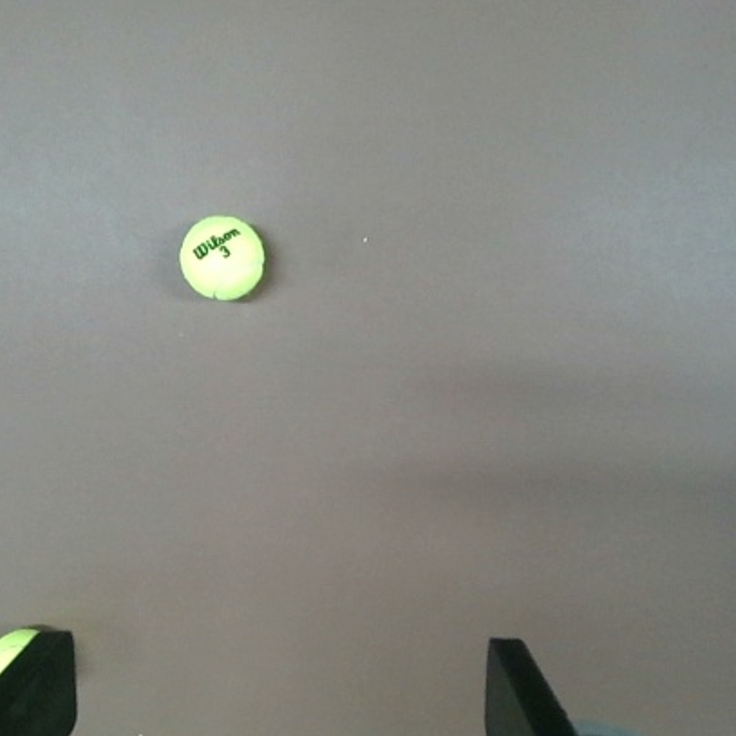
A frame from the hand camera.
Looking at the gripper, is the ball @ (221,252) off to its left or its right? Hmm, left.
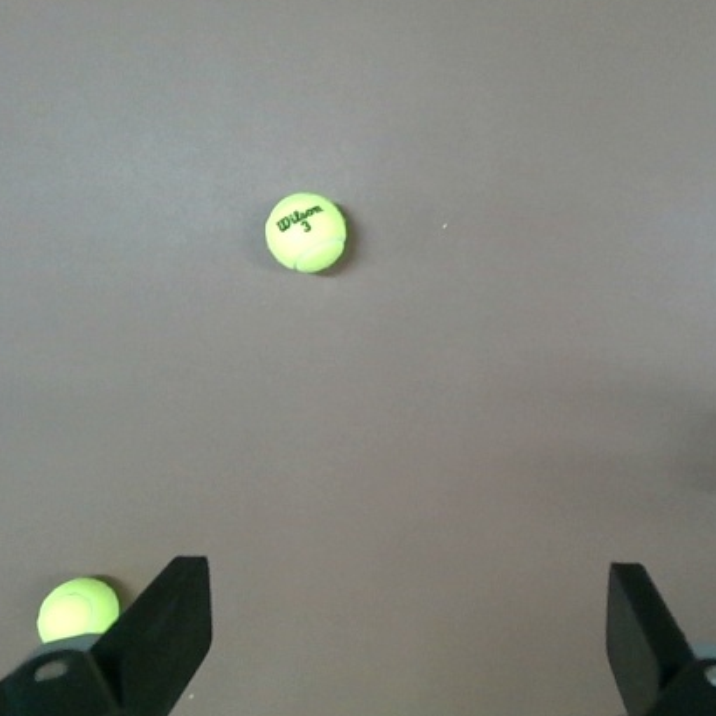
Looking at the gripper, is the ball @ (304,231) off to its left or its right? Hmm, left.
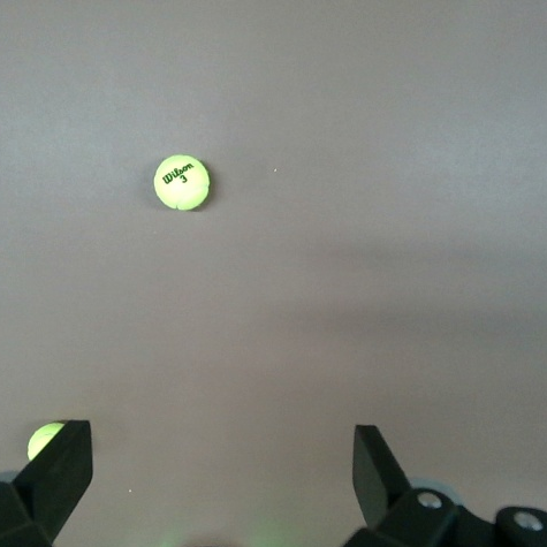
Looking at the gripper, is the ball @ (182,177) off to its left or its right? Hmm, left.
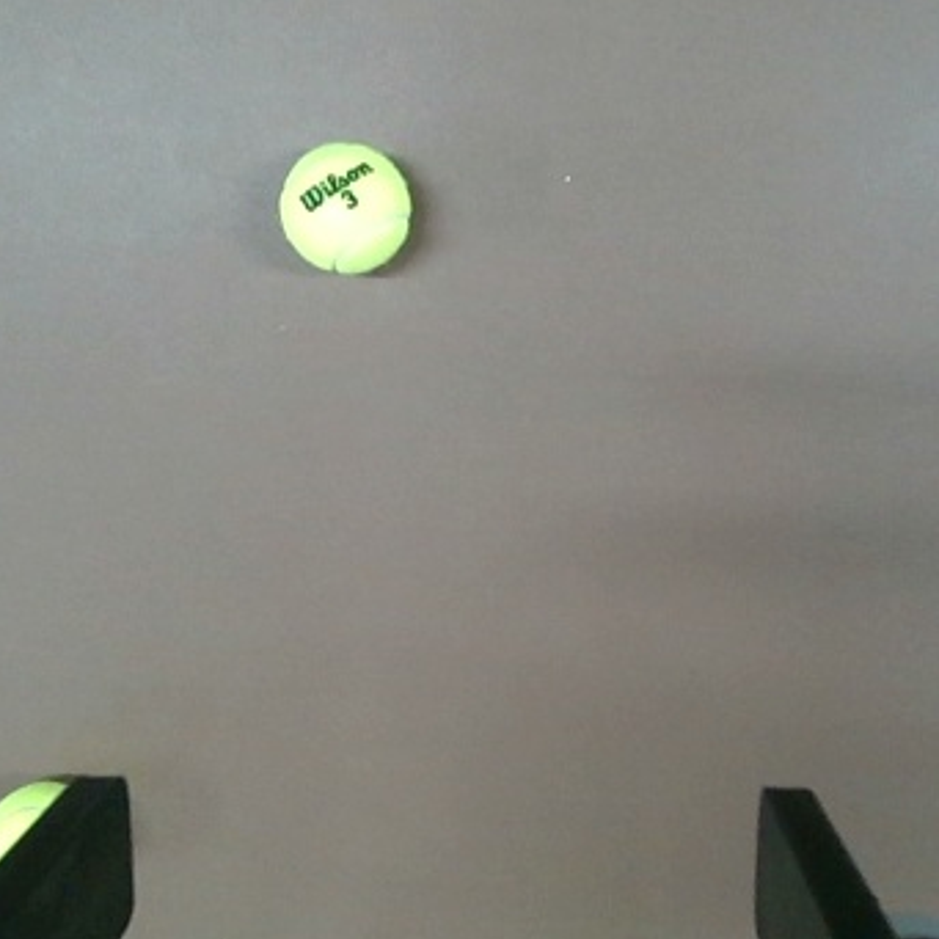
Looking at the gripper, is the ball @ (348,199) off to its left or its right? Hmm, left.
